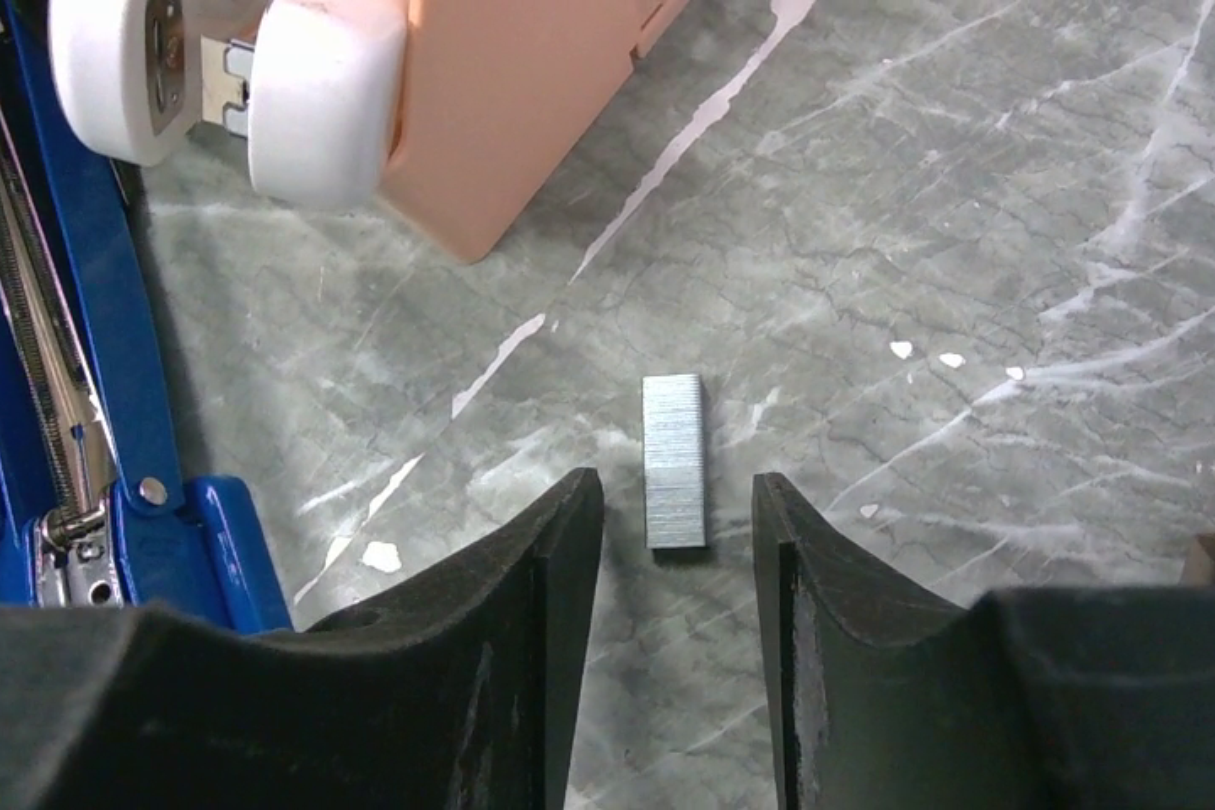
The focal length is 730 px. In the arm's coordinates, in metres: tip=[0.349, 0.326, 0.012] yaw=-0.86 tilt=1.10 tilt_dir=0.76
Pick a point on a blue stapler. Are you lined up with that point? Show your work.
Blue stapler: at (102, 532)
Going straight down, the gripper lands at: (678, 496)
Gap right in the picture ≈ -0.109 m
Gap up in the picture ≈ -0.009 m
Picture right, in the arm's axes = (cos(yaw), sin(yaw)) = (cos(-0.86), sin(-0.86)) = (0.652, -0.758)
Picture up, in the arm's axes = (-sin(yaw), cos(yaw)) = (0.758, 0.652)
Move = gap right × picture right + gap up × picture up = -0.109 × (0.652, -0.758) + (-0.009) × (0.758, 0.652) = (-0.078, 0.077) m
New position = tip + move = (0.349, 0.326) + (-0.078, 0.077) = (0.271, 0.403) m
Distance to move = √((-0.078)² + 0.077²) = 0.110 m
Lined up (within 0.02 m)? 0.110 ≥ 0.02, so no
